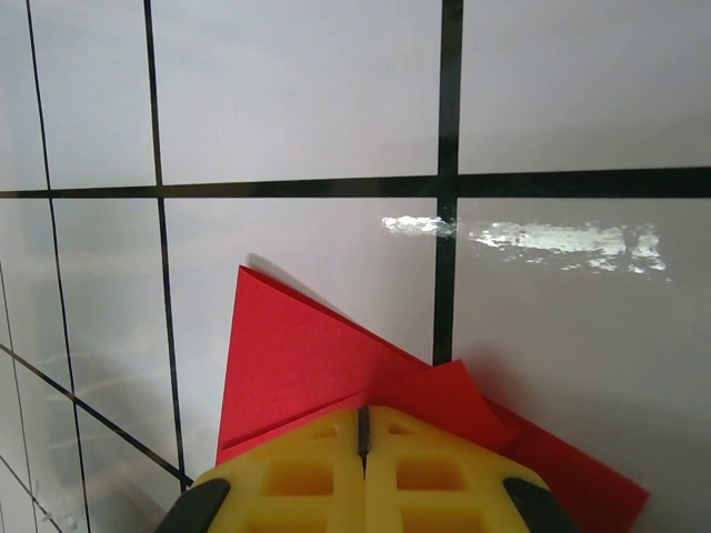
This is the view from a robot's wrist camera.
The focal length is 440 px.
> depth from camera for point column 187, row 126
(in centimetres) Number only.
12.4
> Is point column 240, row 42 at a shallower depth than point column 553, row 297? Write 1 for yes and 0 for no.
0
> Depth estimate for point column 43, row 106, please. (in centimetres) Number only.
19.0
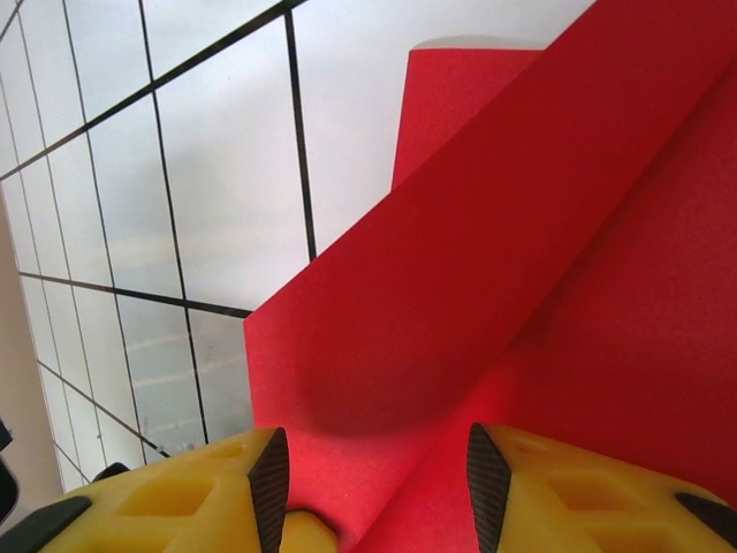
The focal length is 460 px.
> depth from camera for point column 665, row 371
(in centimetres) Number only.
8.3
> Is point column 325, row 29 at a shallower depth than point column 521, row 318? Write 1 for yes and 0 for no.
0
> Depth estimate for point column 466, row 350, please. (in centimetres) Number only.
9.8
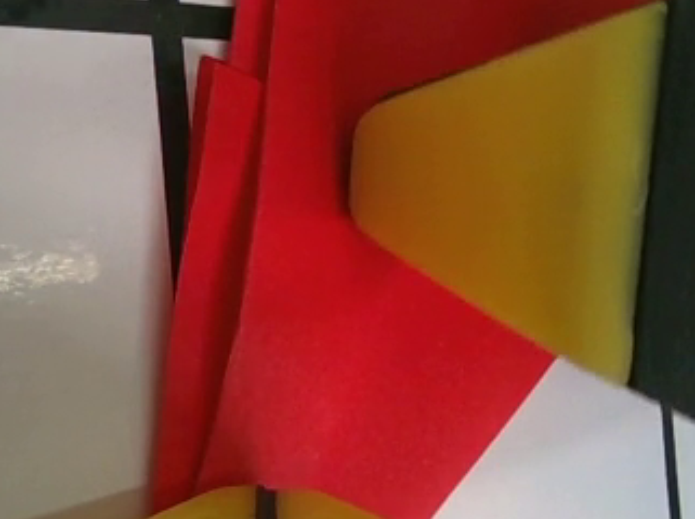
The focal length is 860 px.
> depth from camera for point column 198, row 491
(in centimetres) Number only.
9.2
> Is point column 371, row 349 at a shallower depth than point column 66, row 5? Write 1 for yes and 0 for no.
0
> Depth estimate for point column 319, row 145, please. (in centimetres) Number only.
10.5
